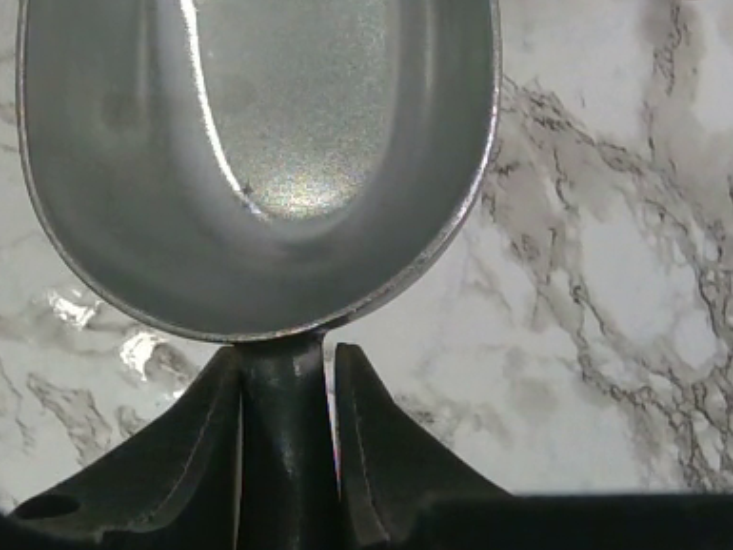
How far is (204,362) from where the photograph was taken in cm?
33.5

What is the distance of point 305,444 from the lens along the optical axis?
0.322 ft

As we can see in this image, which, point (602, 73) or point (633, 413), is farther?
point (633, 413)

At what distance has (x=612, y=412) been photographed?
0.395 meters

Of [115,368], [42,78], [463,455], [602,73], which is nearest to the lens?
[42,78]

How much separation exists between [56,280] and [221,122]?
8.09 inches

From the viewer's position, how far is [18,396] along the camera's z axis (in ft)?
1.044

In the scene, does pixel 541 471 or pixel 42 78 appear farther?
pixel 541 471

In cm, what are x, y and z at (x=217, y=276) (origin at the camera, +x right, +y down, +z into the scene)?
(-2.5, 0.0, 12.3)

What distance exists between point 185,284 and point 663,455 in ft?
1.177

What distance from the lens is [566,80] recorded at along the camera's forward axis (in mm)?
346

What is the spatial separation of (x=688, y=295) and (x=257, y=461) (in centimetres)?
35.0

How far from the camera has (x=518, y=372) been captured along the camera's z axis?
0.376 m

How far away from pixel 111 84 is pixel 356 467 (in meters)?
0.085

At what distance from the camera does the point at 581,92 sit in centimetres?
35.0

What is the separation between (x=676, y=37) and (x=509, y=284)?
0.458 feet

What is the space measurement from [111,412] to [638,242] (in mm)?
264

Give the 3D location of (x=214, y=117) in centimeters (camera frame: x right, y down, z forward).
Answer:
(-2.8, -2.9, 13.7)

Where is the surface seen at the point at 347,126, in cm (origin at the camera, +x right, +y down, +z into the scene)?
(-0.4, -2.8, 13.9)

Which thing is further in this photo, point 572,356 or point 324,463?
point 572,356

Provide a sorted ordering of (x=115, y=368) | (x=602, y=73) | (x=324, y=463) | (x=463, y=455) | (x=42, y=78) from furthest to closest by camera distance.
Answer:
(x=463, y=455), (x=602, y=73), (x=115, y=368), (x=42, y=78), (x=324, y=463)

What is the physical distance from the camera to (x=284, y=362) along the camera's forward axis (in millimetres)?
116

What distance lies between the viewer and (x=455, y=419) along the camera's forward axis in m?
0.374
